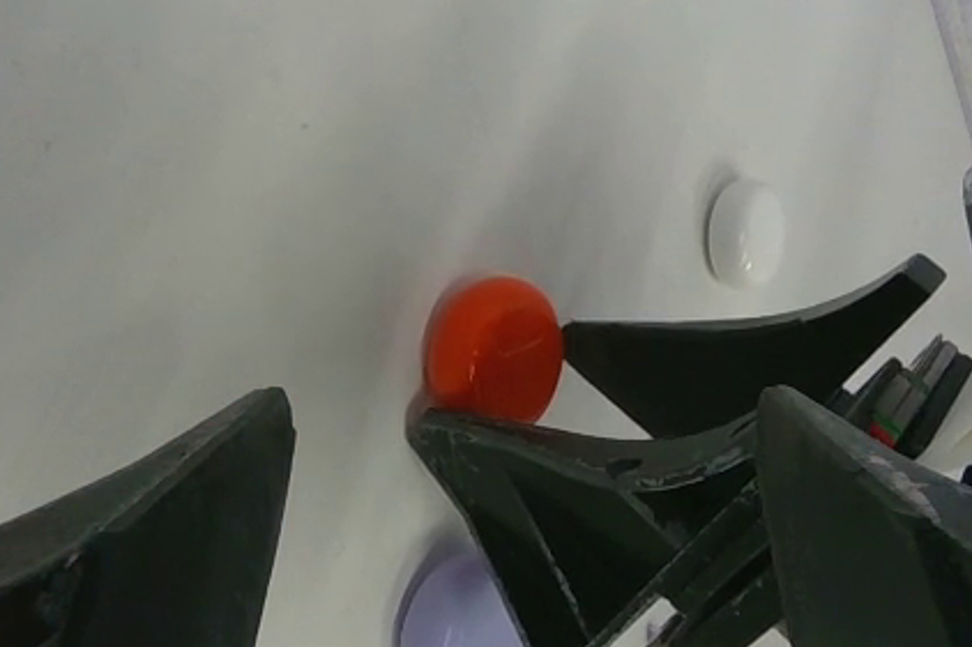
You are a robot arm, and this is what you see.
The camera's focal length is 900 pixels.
[INFO] distance, fingertips to the lavender round disc at (459, 638) (centimetres): 14
